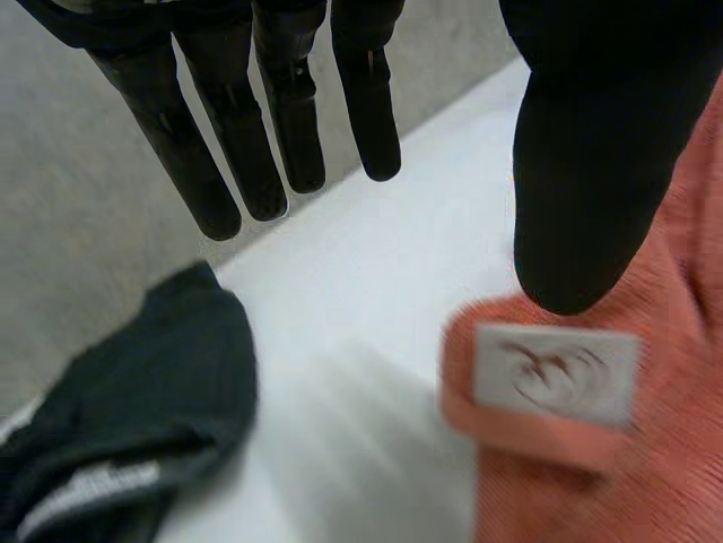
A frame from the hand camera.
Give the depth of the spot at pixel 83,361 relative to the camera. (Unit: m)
0.564 m
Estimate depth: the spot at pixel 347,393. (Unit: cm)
29.0 cm
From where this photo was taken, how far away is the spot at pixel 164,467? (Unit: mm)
252 mm
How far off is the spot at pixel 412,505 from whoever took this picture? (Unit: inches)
8.1 in
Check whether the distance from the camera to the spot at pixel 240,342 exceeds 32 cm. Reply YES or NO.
YES
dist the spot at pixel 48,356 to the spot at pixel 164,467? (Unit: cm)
48.3 cm
